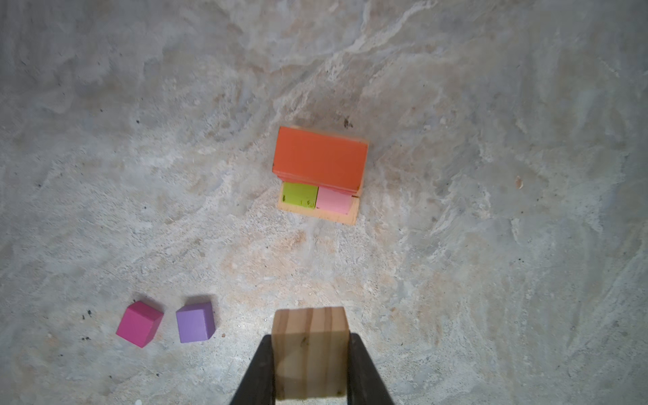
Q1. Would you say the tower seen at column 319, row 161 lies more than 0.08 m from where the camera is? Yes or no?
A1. Yes

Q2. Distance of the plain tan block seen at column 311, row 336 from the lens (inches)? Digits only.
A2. 3.6

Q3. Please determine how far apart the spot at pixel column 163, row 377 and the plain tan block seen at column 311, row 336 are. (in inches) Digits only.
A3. 9.7

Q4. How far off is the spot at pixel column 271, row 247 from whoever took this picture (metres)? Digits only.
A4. 0.231

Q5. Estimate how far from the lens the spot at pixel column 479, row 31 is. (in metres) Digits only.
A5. 0.214

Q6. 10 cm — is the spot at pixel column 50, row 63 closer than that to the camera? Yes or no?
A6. No

